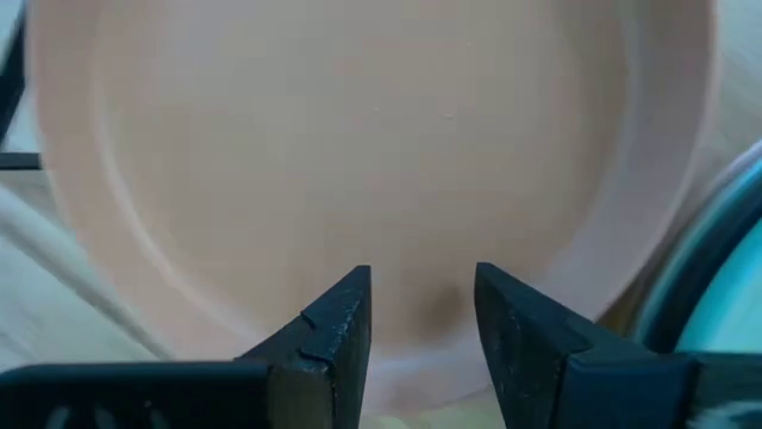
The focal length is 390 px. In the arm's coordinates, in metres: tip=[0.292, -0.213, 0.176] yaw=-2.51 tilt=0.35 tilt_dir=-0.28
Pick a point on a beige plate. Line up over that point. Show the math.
Beige plate: at (292, 138)
Going straight down, the gripper lands at: (433, 267)
Error right in the picture: about -0.048 m
Error up in the picture: about 0.043 m
Picture right, in the arm's axes = (cos(yaw), sin(yaw)) = (cos(-2.51), sin(-2.51)) = (-0.807, -0.590)
Picture up, in the arm's axes = (-sin(yaw), cos(yaw)) = (0.590, -0.807)
Move = error right * picture right + error up * picture up = -0.048 * (-0.807, -0.590) + 0.043 * (0.590, -0.807) = (0.064, -0.006) m
Target = tip + move = (0.292, -0.213) + (0.064, -0.006) = (0.356, -0.219) m
Length of the move = sqrt(0.064^2 + (-0.006)^2) = 0.064 m
Already lined up (within 0.02 m)? 0.064 >= 0.02, so no
